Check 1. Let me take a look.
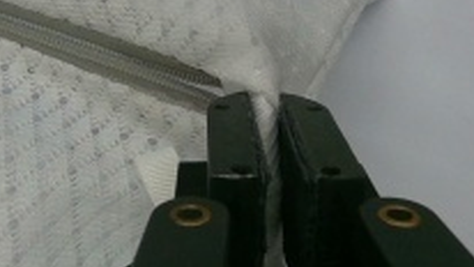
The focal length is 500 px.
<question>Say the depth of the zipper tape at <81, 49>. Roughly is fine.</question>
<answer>Around 16 centimetres.</answer>
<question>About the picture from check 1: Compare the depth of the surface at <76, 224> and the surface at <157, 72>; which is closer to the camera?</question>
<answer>Pretty sure it's the surface at <76, 224>.</answer>
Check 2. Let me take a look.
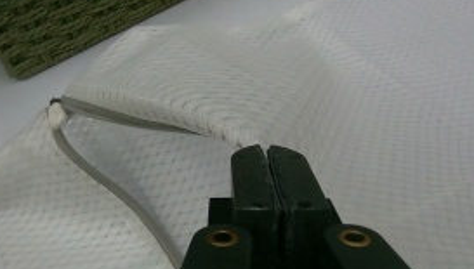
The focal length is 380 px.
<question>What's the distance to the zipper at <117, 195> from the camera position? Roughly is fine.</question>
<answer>The zipper at <117, 195> sits about 23 centimetres away.</answer>
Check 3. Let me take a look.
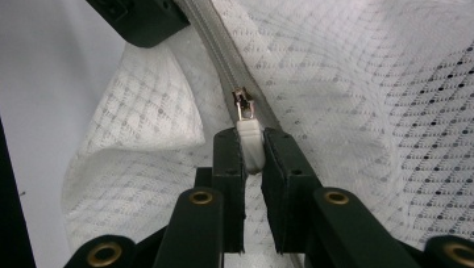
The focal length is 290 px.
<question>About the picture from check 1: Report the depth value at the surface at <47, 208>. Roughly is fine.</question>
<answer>The camera is 12 centimetres from the surface at <47, 208>.</answer>
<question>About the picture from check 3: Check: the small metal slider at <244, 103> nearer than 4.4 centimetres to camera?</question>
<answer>No</answer>
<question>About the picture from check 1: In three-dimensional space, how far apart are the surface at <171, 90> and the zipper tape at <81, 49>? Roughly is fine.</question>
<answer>Approximately 4 centimetres.</answer>
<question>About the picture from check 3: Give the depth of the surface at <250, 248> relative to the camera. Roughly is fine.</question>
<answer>12 centimetres from the camera.</answer>
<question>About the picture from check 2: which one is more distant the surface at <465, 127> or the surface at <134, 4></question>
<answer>The surface at <134, 4>, I'd say.</answer>
